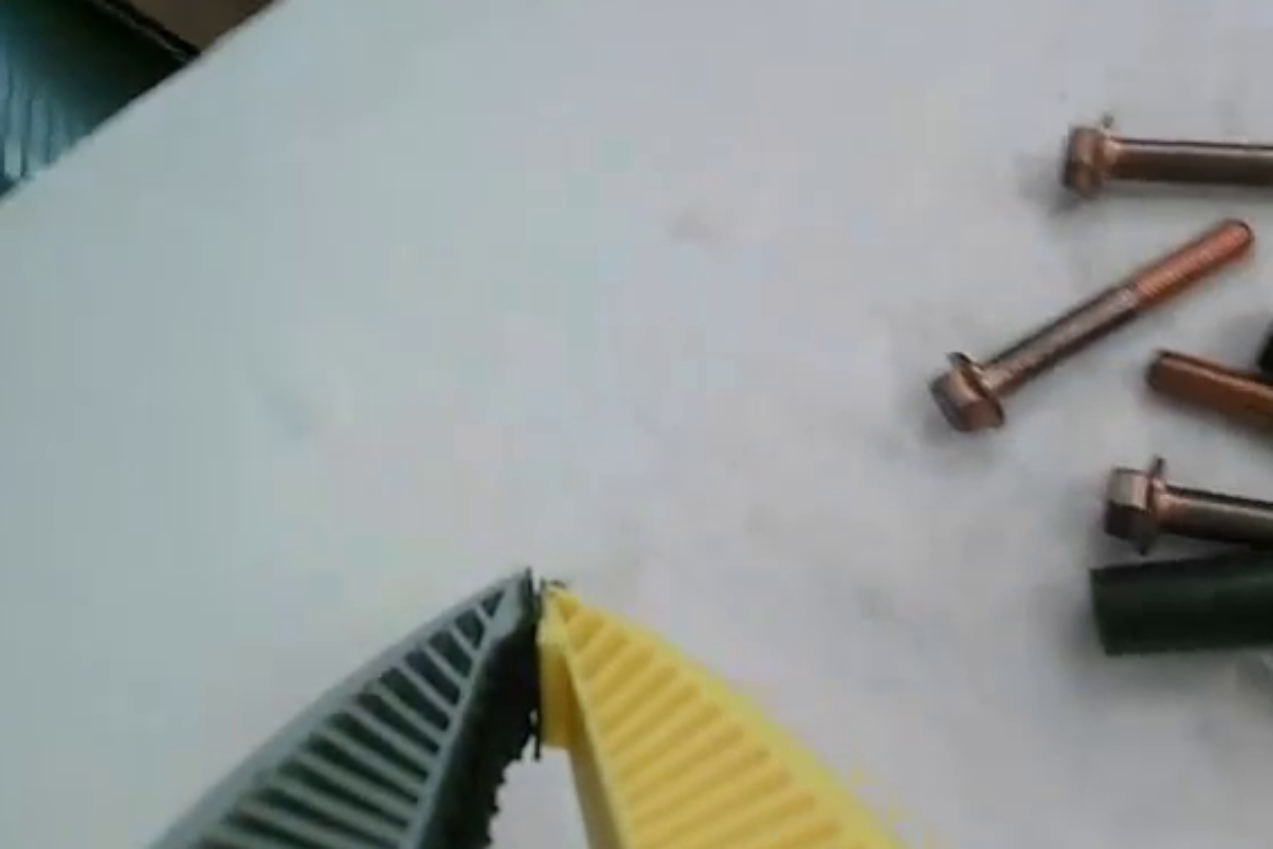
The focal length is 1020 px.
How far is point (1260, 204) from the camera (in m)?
0.225
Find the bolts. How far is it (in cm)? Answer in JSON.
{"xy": [1093, 324], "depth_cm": 22.3}
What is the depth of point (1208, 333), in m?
0.220
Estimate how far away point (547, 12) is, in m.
0.354
